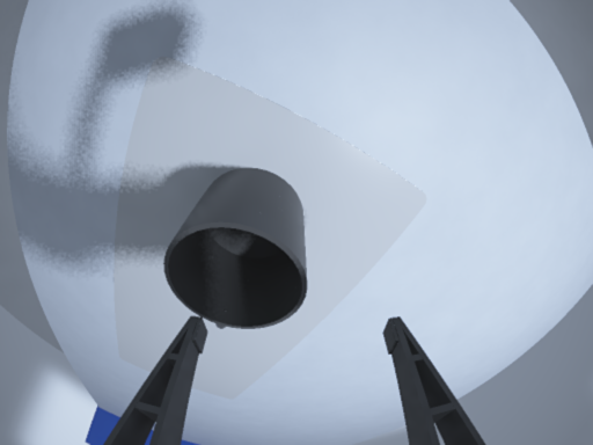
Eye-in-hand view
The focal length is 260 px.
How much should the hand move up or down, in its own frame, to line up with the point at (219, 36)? Up by 145 mm.
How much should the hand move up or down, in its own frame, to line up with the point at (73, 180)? Up by 46 mm.
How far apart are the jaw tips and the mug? 117 mm.
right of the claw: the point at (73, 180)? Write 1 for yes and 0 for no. 0
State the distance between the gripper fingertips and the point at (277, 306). 54 mm.
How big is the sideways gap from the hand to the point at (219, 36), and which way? Left by 53 mm.
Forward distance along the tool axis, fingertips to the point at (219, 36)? 111 mm.
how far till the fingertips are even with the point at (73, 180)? 110 mm.
